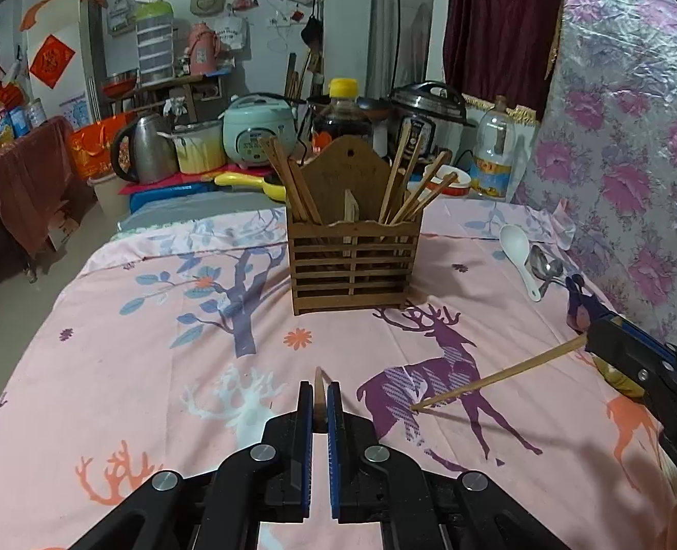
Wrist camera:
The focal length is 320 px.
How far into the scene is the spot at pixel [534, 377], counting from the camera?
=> 29.8 cm
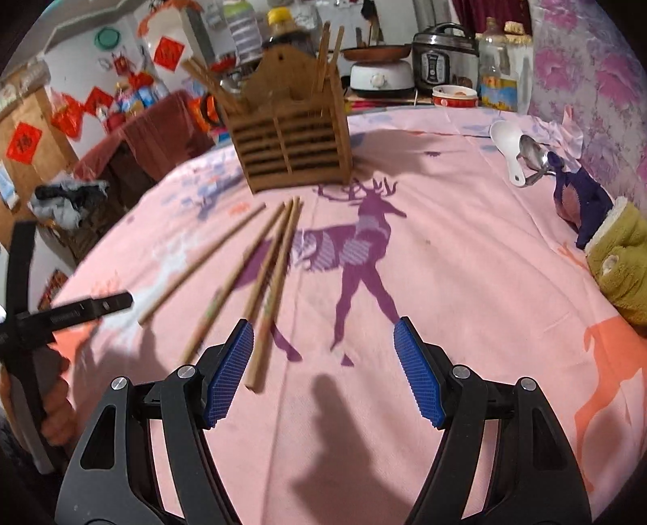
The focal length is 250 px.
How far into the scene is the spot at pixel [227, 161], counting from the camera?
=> 50.0 cm
